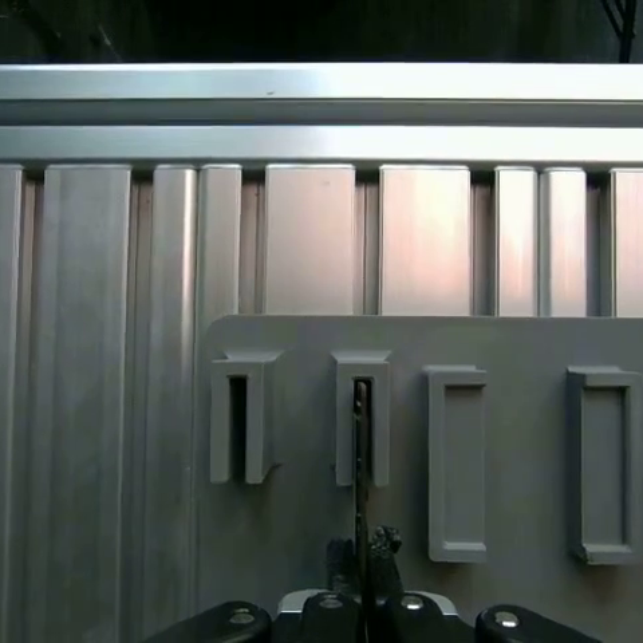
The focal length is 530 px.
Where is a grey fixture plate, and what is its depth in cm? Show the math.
Position in the image: (540, 489)
Opposite edges: (470, 615), (472, 318)
Span in the image = sqrt((472 - 470)^2 + (615 - 318)^2) = 297 px
True span ≈ 9.7 cm
Depth = focal length * true span / span in the image = 530 * 9.7 / 297 = 17.3 cm
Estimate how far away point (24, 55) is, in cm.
103.0
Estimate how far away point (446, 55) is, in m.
1.001
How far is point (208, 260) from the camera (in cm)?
18.3
